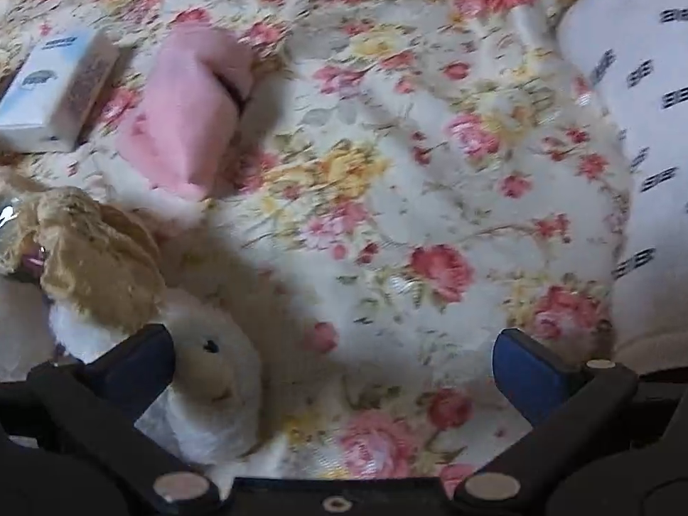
If the white plush lamb gets picked up only if it is not closer to the camera than the pink rolled sock at (191,106), does the white plush lamb get picked up?
no
Which wording, closer to or farther from, turns 'the pink rolled sock at (191,106) is ___ the lens than the white plush lamb' into an incorrect statement?
closer to
Within the frame, could more equal-width items be lined up side by side to the left of the small white box at (55,89) than to its right?
no
Drag the pink rolled sock at (191,106) horizontally toward the nearest side edge of the frame. Which of its sides is at the back, left or right?
right
